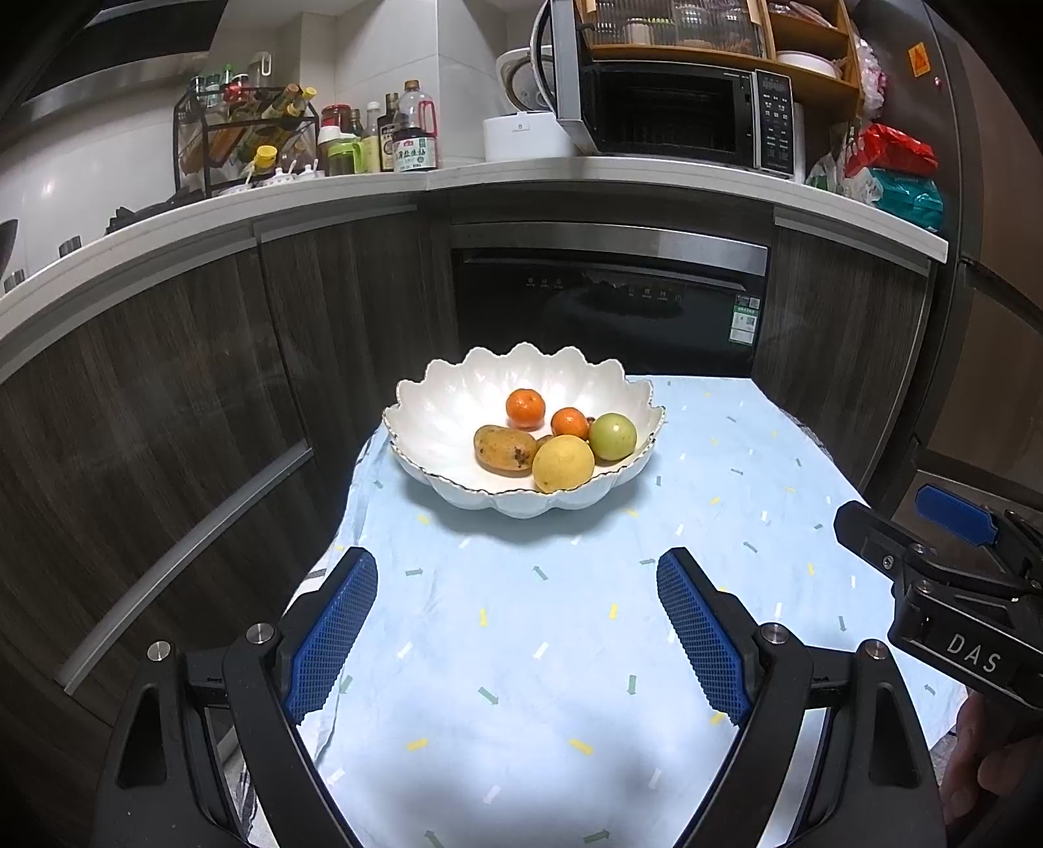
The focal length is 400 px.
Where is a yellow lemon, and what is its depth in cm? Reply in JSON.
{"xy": [564, 462], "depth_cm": 34.1}
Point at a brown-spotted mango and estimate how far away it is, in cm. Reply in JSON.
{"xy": [504, 447], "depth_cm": 38.3}
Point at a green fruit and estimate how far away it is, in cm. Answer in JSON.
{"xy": [613, 436], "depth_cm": 38.0}
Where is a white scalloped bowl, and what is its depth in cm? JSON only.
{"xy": [449, 419], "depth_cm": 46.4}
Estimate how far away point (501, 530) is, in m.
0.35
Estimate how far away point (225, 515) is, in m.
0.45
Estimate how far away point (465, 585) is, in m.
0.30
